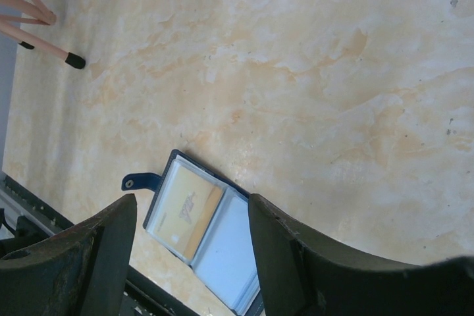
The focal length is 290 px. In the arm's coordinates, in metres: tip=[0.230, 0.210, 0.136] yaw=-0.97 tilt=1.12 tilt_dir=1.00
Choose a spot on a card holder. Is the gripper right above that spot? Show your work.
Card holder: at (229, 253)
Spot straight below the gripper: (281, 196)
Gap right in the image ≈ -0.048 m
Gap up in the image ≈ -0.053 m
Image right, in the arm's axes = (cos(yaw), sin(yaw)) = (cos(-0.97), sin(-0.97)) = (0.565, -0.825)
Image up, in the arm's axes = (-sin(yaw), cos(yaw)) = (0.825, 0.565)
Move = gap right · image right + gap up · image up = -0.048 · (0.565, -0.825) + (-0.053) · (0.825, 0.565) = (-0.071, 0.010) m
Target = tip + move = (0.230, 0.210) + (-0.071, 0.010) = (0.159, 0.220) m
Length of the move = √((-0.071)² + 0.010²) = 0.072 m
Lined up (within 0.02 m)? 0.072 ≥ 0.02, so no
